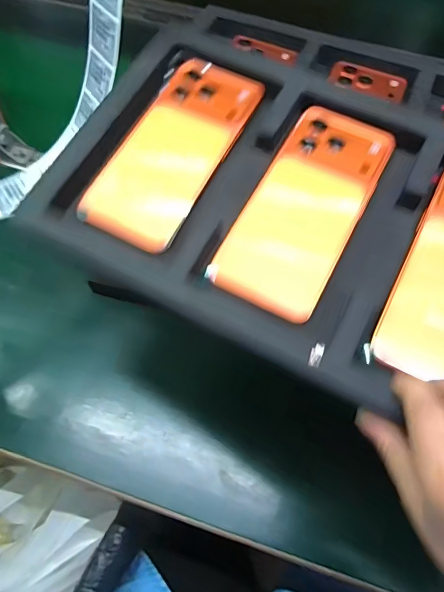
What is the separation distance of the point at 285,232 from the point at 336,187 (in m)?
0.05

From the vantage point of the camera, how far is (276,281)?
0.29m

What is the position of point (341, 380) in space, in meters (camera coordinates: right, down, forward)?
(0.075, 0.053, 0.266)

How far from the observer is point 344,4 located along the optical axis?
1.25 m

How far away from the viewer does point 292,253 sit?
0.964 feet

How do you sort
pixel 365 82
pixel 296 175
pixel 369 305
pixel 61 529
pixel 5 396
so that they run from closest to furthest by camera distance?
pixel 369 305
pixel 296 175
pixel 365 82
pixel 5 396
pixel 61 529

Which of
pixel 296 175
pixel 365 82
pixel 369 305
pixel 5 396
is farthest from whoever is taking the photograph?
pixel 5 396

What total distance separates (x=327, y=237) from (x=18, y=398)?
40.9cm

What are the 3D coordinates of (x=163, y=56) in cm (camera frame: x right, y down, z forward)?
(-4.8, -19.7, 34.8)

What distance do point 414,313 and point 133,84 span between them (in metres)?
0.27

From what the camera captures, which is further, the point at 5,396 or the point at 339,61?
the point at 5,396

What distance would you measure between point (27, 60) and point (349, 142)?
1.951 ft

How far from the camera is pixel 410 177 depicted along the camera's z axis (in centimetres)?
30.9

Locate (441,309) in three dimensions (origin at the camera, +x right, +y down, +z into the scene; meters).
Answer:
(0.141, 0.009, 0.272)

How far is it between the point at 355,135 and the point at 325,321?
149 millimetres

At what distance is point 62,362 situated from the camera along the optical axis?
533 millimetres

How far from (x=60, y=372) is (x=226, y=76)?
388mm

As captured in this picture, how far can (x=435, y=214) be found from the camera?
0.988ft

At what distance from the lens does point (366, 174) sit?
0.31m

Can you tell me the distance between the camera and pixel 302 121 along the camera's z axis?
331mm

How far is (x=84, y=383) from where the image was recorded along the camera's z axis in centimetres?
53.1

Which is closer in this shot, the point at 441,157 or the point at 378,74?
the point at 441,157
